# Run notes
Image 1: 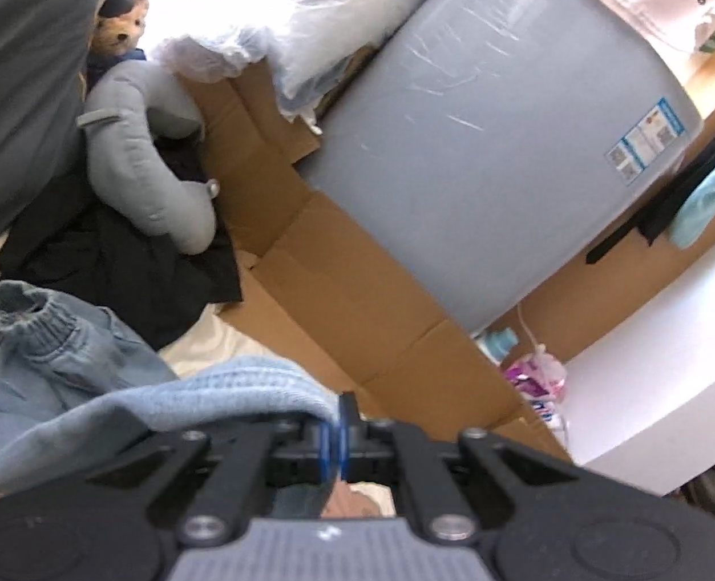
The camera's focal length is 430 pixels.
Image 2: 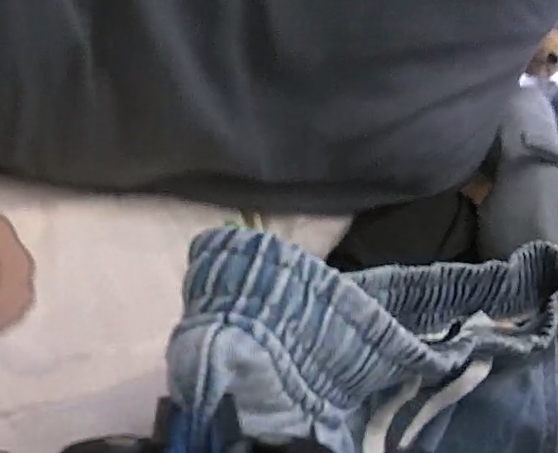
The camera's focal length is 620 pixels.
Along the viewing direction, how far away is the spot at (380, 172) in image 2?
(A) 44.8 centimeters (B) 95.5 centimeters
A
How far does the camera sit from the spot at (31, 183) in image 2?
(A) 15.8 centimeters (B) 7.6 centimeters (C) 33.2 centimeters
C
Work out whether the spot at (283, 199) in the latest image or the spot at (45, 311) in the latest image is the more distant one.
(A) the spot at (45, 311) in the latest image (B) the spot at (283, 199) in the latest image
B
